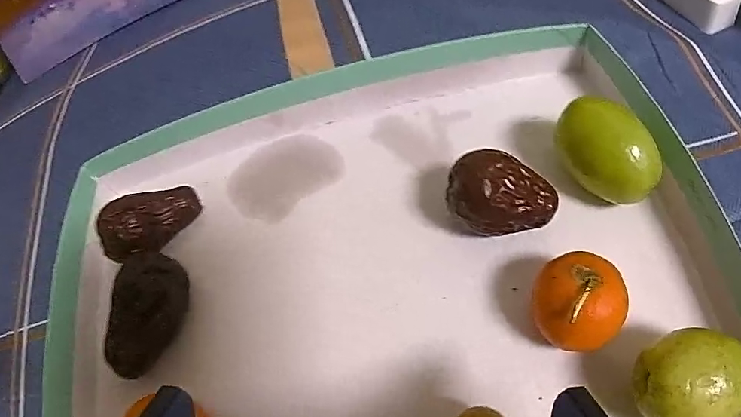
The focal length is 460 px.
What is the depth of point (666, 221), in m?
0.177
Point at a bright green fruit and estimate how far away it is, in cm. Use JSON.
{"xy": [607, 149], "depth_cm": 16.3}
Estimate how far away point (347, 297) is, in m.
0.190
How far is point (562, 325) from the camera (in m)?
0.145
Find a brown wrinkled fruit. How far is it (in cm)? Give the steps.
Position in the image: (499, 192)
Edge pixels: (453, 163), (538, 229)
Span in pixels = √((538 - 453)² + (229 - 163)²) = 108 px
Actual span ≈ 4.3 cm
Depth = focal length · actual span / span in pixels = 460 · 4.3 / 108 = 18.3 cm
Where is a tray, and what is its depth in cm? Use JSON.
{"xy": [59, 274], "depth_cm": 19.4}
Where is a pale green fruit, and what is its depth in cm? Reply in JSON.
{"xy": [696, 381], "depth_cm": 11.7}
